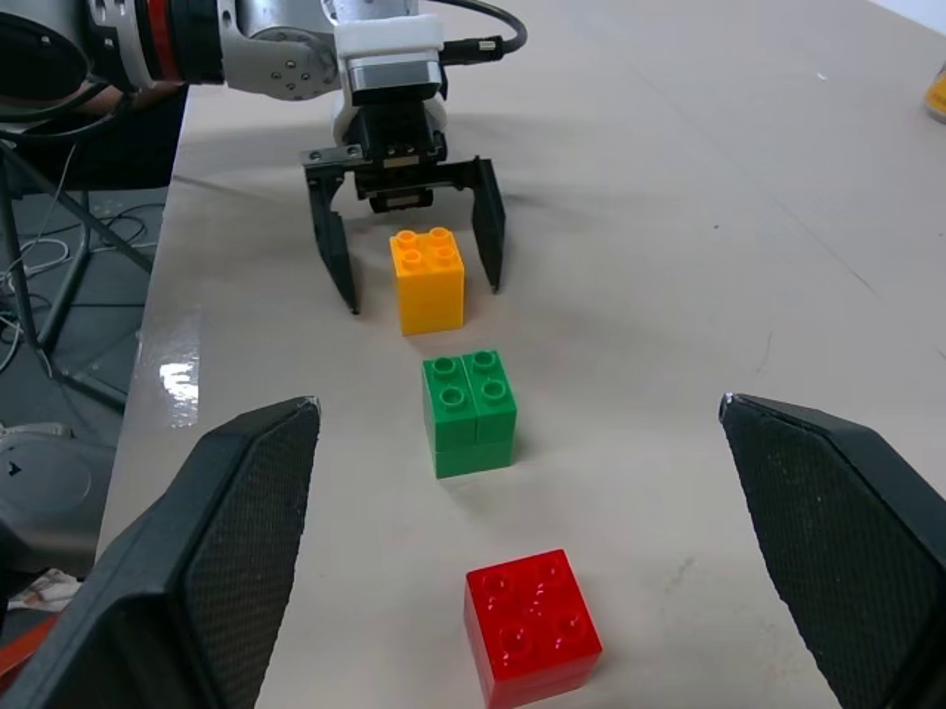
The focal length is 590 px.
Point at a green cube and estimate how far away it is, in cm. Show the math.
Position in the image: (469, 412)
Opposite edges: (461, 356), (481, 469)
Apparent size = sqrt((481 - 461)^2 + (469 - 356)^2) = 115 px
Real size ≈ 4.5 cm
Depth = focal length * real size / apparent size = 590 * 4.5 / 115 = 23.1 cm
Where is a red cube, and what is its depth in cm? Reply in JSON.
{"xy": [529, 627], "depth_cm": 16.0}
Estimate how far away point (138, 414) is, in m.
0.250
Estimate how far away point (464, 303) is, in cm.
30.0
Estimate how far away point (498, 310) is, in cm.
29.6
